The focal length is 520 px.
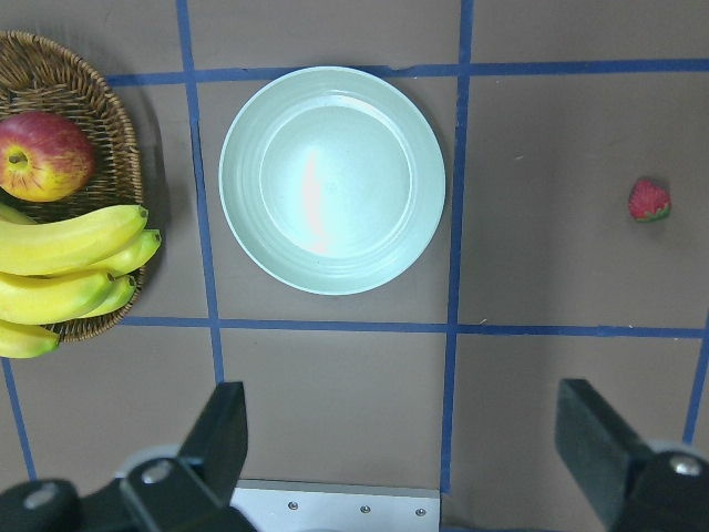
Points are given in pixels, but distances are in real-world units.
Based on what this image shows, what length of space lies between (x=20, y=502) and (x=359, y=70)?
391 mm

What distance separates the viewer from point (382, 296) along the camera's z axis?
0.502 metres

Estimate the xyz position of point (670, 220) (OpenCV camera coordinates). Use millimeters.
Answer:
(272, -39, 458)

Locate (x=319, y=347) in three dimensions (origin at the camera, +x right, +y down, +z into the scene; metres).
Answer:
(-0.045, 0.084, 0.525)

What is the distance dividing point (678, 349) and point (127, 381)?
0.560 meters

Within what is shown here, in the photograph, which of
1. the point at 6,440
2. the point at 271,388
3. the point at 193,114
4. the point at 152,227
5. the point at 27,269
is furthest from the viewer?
the point at 6,440

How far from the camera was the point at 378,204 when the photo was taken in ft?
1.541

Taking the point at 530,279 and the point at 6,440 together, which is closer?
the point at 530,279

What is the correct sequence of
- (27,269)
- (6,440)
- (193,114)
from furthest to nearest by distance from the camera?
(6,440) → (193,114) → (27,269)

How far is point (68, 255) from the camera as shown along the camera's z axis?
0.420 metres

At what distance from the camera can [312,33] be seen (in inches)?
17.26

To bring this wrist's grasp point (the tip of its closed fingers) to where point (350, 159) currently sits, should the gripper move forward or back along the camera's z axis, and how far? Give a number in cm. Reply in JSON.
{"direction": "forward", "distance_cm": 30.1}

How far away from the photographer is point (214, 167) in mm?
480

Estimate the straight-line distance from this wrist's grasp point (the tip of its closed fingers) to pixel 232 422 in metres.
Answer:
0.054

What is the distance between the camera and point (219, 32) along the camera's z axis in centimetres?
44.5

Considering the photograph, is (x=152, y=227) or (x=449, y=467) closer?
(x=152, y=227)

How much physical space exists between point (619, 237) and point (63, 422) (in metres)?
0.616

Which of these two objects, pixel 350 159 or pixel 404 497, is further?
pixel 404 497

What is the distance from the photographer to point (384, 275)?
18.70 inches

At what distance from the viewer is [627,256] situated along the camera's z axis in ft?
1.544

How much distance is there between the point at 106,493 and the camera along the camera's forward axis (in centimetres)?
10.1

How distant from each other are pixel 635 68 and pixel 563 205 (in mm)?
124

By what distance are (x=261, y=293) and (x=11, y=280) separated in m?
0.214

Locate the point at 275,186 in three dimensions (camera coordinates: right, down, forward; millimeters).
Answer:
(-81, -71, 472)

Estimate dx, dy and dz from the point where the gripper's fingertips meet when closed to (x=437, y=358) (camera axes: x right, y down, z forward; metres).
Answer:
(0.062, 0.055, 0.358)

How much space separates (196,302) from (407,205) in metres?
0.234

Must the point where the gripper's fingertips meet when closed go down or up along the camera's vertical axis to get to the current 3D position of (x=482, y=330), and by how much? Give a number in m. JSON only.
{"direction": "down", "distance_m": 0.026}
